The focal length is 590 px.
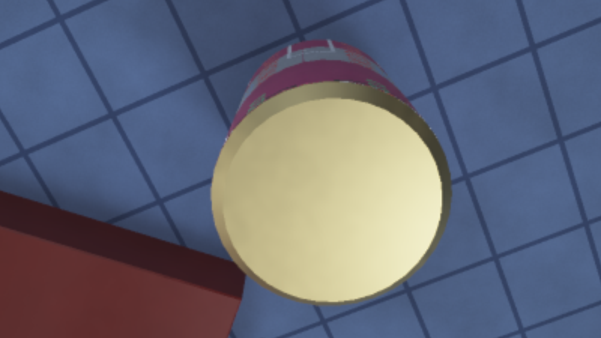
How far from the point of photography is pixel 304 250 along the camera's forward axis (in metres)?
0.183

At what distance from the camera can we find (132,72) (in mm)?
275

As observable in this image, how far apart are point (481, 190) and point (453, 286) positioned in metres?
0.055

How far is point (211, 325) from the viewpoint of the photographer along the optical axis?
0.281m

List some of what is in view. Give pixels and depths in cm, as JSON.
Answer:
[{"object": "box", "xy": [44, 320], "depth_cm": 28.0}, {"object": "can", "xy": [329, 179], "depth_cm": 17.6}]

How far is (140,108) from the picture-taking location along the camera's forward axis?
0.281 m

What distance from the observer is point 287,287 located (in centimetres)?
18.8

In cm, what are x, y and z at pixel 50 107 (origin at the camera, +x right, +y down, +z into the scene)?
(-11.8, -2.9, 28.1)

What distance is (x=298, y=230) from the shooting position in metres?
0.181

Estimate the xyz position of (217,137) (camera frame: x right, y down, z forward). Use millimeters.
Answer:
(-40, -15, 286)

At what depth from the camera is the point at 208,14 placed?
267mm

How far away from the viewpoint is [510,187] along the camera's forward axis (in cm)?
29.5
